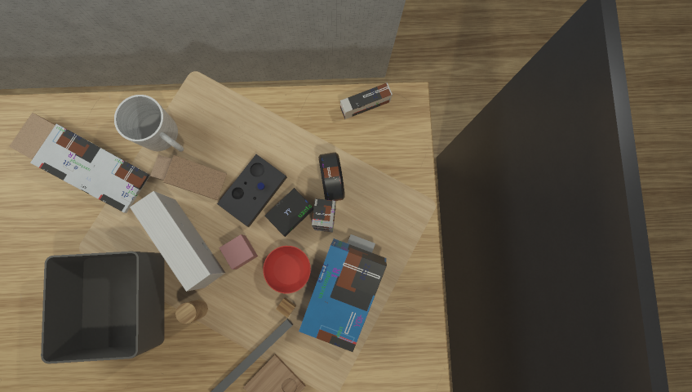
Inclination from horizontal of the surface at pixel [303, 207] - 0 deg
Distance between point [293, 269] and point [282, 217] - 97 millimeters
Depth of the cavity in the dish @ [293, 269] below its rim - 29 millimeters
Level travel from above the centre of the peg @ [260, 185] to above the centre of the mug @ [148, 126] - 222 millimeters
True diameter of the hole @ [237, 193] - 22 millimeters
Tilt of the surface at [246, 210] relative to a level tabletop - 0 deg
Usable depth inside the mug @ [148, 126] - 80 millimeters
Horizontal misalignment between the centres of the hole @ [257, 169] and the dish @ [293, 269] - 187 millimeters
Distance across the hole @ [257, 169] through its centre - 26 millimeters
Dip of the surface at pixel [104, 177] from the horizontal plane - 12 deg
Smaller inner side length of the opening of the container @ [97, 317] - 138 millimeters
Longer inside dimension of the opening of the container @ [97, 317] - 155 millimeters
